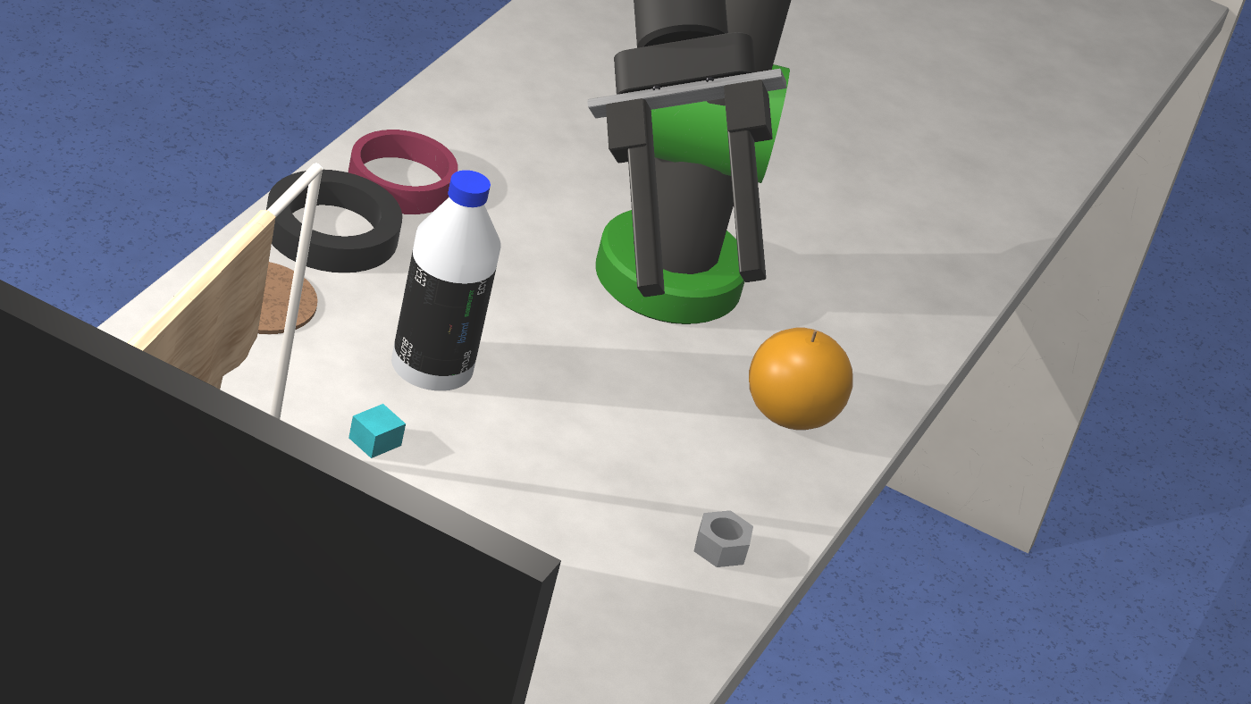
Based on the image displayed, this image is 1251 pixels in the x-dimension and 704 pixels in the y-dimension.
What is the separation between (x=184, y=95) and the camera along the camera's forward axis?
12.640ft

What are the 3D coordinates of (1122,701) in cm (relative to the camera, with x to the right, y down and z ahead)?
(57.2, 40.2, 326.5)

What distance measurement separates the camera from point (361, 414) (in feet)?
6.984

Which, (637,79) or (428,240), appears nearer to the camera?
(637,79)

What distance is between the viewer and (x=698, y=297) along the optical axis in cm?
232.2

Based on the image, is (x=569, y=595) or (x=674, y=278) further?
(x=674, y=278)

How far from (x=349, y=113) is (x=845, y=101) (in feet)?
4.466

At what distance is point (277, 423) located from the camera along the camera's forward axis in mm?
1421

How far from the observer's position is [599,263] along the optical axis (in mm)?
2359

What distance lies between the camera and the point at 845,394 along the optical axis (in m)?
2.230

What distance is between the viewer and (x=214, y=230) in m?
3.624

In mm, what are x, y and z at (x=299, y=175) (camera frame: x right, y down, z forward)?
(-270, -146, 2354)

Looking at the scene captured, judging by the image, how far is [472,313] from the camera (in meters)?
2.167

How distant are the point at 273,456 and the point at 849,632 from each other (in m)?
1.920

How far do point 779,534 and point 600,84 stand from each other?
614 millimetres

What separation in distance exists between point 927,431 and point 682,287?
1.158m
